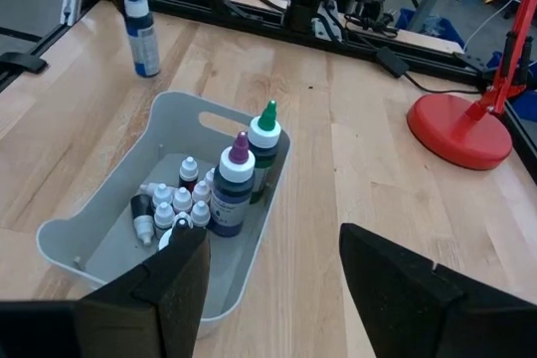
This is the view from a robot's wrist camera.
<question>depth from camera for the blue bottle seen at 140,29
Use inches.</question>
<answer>About 15.2 inches.</answer>
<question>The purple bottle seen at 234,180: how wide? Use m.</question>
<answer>About 0.032 metres across.</answer>
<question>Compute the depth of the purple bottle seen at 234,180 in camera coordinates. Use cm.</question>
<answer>It's about 25.4 centimetres away.</answer>
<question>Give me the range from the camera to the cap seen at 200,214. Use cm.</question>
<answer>Somewhere near 28.0 centimetres.</answer>
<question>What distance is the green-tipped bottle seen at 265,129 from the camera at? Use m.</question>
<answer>That's 0.268 metres.</answer>
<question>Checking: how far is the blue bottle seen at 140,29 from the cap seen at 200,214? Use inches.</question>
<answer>Looks like 10.0 inches.</answer>
